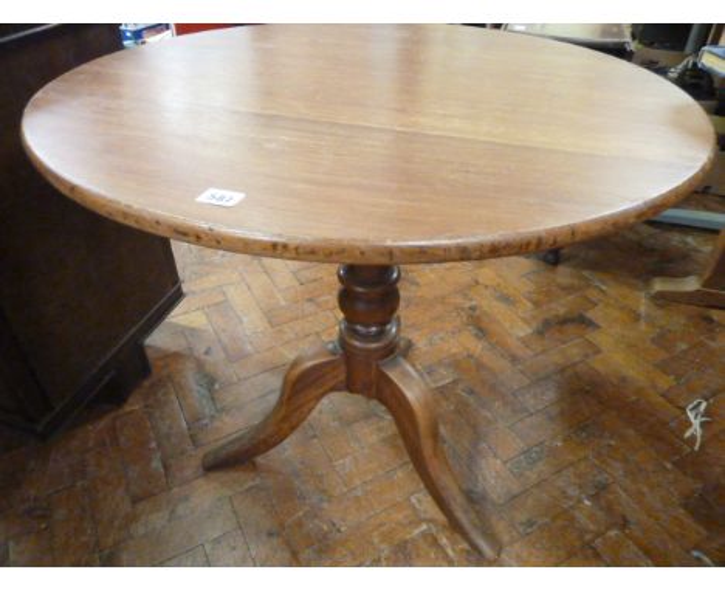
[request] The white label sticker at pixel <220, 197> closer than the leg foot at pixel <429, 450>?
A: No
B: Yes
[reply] B
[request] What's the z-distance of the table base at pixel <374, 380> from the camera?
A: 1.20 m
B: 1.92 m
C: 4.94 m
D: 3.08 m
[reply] A
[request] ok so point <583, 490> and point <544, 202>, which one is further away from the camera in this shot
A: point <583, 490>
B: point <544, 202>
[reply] A
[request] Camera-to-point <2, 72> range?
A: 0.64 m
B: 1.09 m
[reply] B
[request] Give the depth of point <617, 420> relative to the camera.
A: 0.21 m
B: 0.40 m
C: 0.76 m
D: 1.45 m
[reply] D
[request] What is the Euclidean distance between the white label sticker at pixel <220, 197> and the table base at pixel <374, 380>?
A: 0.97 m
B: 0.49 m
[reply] B
